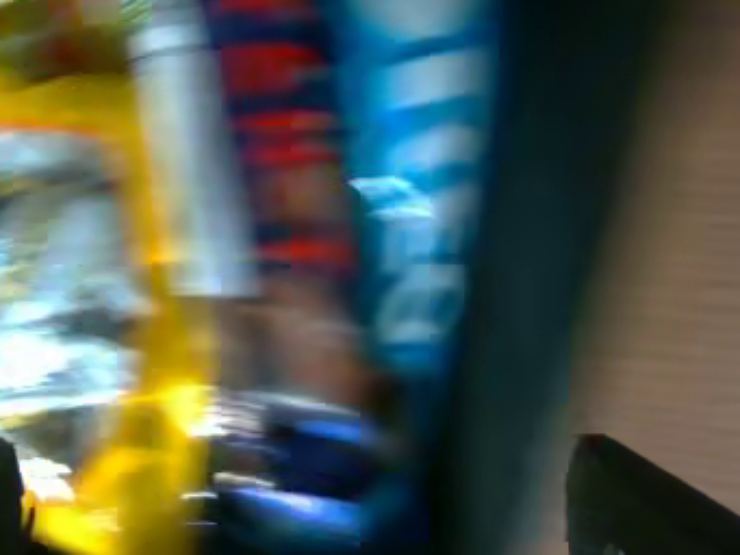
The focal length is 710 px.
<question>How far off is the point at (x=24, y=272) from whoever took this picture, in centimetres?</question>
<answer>Somewhere near 11.4 centimeters.</answer>
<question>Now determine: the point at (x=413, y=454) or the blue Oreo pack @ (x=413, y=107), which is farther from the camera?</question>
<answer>The point at (x=413, y=454) is more distant.</answer>
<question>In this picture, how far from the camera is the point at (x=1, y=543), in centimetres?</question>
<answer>Somewhere near 9.0 centimeters.</answer>
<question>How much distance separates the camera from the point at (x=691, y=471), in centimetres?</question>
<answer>I'd estimate 20.9 centimeters.</answer>
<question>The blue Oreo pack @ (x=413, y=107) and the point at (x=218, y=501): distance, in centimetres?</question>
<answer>approx 9.3 centimeters</answer>
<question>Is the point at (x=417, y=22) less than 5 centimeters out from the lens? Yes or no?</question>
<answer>No.</answer>
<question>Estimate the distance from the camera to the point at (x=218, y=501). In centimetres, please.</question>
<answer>Roughly 15.1 centimeters.</answer>
